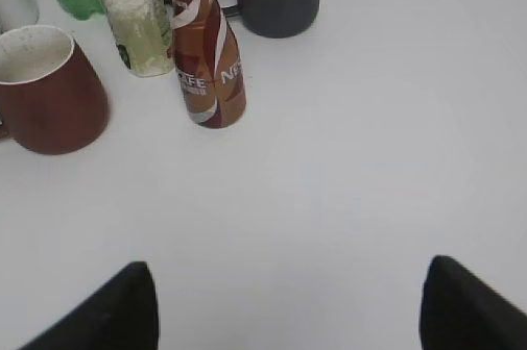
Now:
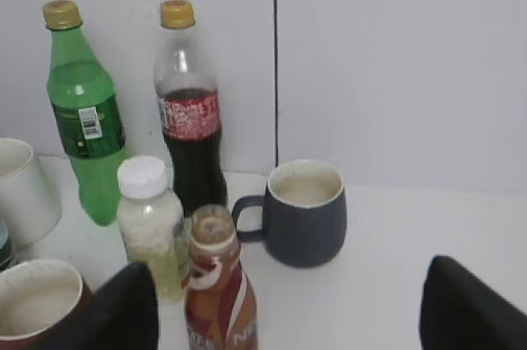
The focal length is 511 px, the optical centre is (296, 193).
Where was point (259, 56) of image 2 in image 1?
out of view
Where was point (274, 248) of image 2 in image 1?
[252, 20]
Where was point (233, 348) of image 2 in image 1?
[222, 86]
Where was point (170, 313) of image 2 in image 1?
[161, 82]
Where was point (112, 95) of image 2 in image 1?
out of view
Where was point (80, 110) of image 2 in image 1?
out of view
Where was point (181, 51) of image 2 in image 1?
out of view
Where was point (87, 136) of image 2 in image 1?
out of view
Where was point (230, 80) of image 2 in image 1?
out of view
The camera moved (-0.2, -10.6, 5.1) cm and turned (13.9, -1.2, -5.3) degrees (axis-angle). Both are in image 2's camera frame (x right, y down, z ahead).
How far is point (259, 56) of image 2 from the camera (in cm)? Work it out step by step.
In image 1: out of view, so can't triangulate
Estimated depth: about 55.2 cm
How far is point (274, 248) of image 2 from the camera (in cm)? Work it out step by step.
In image 1: (252, 20)
Lens distortion: small
Without the rotation = (252, 20) rotated by (-13.9, 1.2, 5.3) degrees = (275, 147)
Disparity in y = 147 - 248 = -101 px
Pixels from centre = 147 - 193 = -46 px
Depth = (focal length * move down - pixels from centre * move ahead) / disparity = (511 * (-10.6) - (-46) * 5.1) / (-101) = (-5416.6 - (-234.6)) / (-101) = -5182 / (-101) = 51.3 cm
